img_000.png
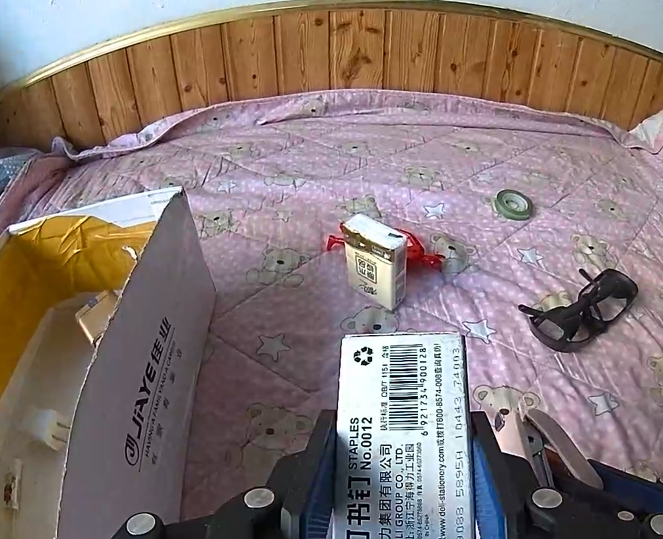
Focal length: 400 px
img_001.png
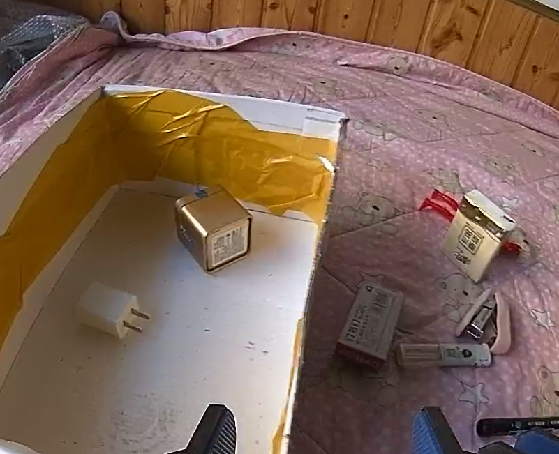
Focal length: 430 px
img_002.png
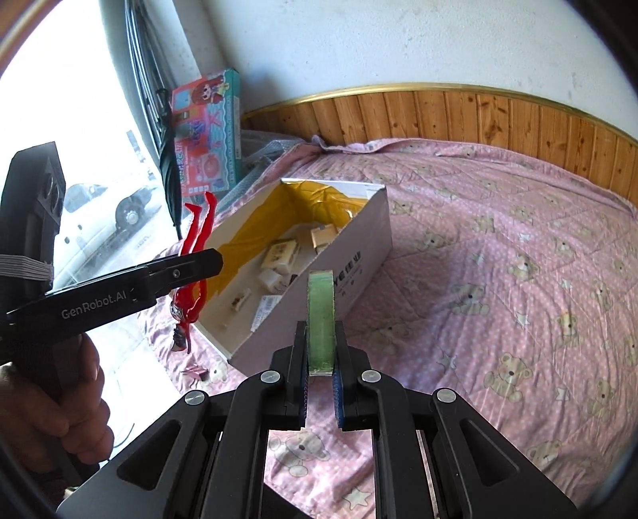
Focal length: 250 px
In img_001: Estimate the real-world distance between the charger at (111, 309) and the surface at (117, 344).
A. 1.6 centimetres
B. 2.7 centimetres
B. 2.7 centimetres

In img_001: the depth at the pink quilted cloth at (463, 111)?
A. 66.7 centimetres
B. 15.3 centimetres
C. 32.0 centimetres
A. 66.7 centimetres

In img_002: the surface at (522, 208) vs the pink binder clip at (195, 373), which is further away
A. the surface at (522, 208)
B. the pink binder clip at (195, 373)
A. the surface at (522, 208)

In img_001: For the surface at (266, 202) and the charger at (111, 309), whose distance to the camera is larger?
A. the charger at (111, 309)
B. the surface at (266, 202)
B. the surface at (266, 202)

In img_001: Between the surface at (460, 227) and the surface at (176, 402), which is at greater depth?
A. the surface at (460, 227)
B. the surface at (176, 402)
A. the surface at (460, 227)

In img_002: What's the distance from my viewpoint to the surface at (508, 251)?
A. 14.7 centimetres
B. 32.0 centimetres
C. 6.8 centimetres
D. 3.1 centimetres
B. 32.0 centimetres

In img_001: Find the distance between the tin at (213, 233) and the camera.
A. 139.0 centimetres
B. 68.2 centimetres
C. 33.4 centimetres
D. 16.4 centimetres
C. 33.4 centimetres

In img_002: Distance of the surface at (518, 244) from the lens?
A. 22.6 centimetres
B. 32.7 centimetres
B. 32.7 centimetres

